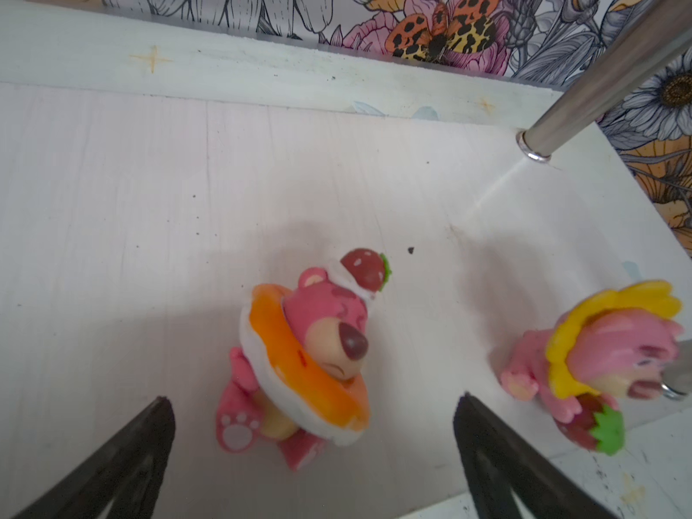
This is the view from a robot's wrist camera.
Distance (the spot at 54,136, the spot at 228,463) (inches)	6.1
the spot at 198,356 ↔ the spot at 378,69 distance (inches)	13.8
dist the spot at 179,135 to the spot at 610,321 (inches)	8.0
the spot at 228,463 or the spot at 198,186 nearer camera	spot at 228,463
